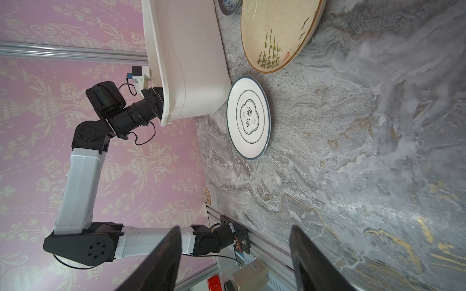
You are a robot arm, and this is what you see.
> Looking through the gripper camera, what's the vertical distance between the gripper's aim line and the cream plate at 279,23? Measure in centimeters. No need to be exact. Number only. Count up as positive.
13
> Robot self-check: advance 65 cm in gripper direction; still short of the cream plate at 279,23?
no
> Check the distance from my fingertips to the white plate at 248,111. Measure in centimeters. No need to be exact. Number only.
32
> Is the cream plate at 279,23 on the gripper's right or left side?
right
